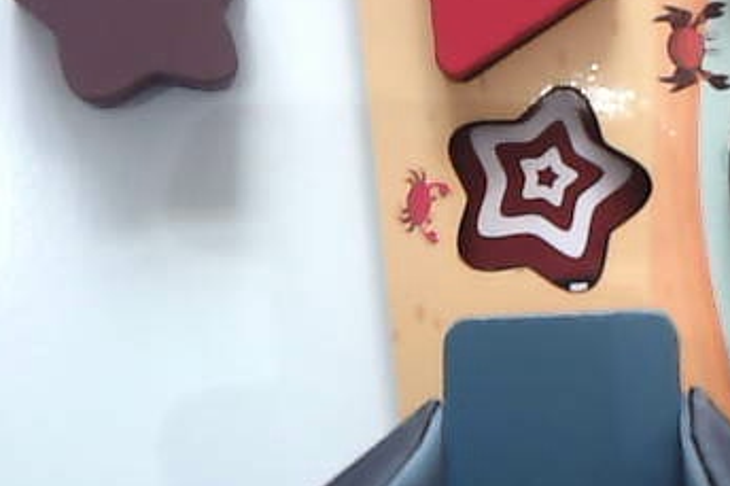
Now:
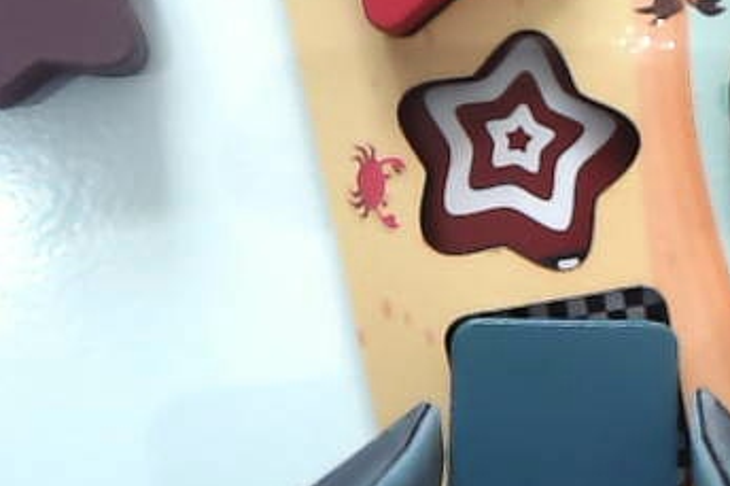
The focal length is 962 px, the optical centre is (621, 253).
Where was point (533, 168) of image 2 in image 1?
[557, 202]
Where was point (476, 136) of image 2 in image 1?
[511, 171]
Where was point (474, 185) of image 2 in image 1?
[504, 212]
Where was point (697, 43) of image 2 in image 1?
[706, 111]
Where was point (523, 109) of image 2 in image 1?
[553, 151]
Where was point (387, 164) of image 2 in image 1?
[434, 187]
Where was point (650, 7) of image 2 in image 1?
[670, 77]
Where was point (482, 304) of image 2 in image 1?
[500, 314]
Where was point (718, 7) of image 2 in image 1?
[726, 83]
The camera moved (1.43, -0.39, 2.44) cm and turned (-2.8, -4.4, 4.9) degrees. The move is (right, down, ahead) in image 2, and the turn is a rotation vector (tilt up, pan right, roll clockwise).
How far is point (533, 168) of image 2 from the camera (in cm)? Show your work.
Match in image 1: (557, 202)
Lens distortion: small
Corrected for the turn = (557, 202) rotated by (2.8, 4.4, -4.9) degrees = (625, 157)
Disparity in x = 625 − 533 = 92 px
Pixels from centre = 625 − 621 = 4 px
Depth = (focal length × move right − pixels from centre × move ahead) ÷ disparity = (962 × 1.43 − 4 × 2.44) ÷ 92 = (1375.66 − 9.76) ÷ 92 = 1365.9 ÷ 92 = 14.8 cm
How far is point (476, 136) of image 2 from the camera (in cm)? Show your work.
Match in image 1: (511, 171)
Lens distortion: small
Corrected for the turn = (511, 171) rotated by (2.8, 4.4, -4.9) degrees = (576, 131)
Disparity in x = 576 − 476 = 100 px
Pixels from centre = 576 − 621 = -45 px
Depth = (focal length × move right − pixels from centre × move ahead) ÷ disparity = (962 × 1.43 − (-45) × 2.44) ÷ 100 = (1375.66 − (-109.8)) ÷ 100 = 1485.46 ÷ 100 = 14.9 cm
